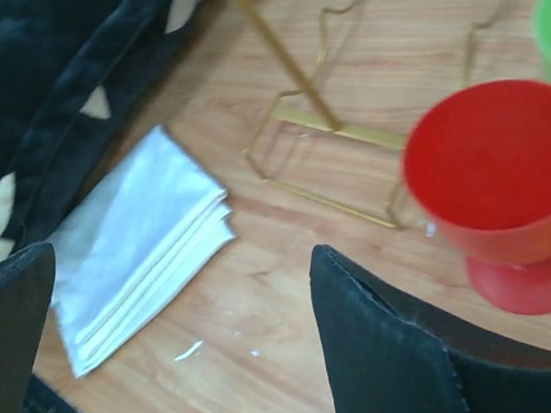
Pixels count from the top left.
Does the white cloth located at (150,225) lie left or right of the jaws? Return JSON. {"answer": "left"}
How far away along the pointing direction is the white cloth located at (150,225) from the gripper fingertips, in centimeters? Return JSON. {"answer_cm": 24.7}
